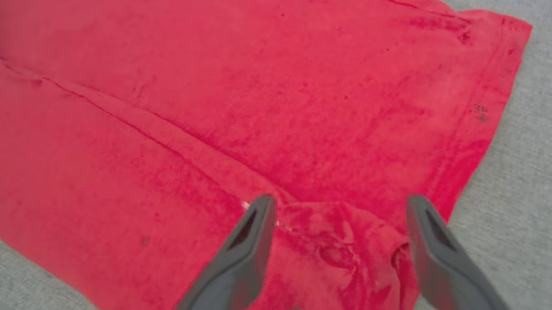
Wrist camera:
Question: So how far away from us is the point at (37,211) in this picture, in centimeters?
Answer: approx. 18 cm

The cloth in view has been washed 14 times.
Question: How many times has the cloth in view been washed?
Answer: 14 times

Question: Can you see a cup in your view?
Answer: No, there is no cup in view.

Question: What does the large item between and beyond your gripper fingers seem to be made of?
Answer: Soft fabric

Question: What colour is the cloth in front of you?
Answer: The cloth is red.

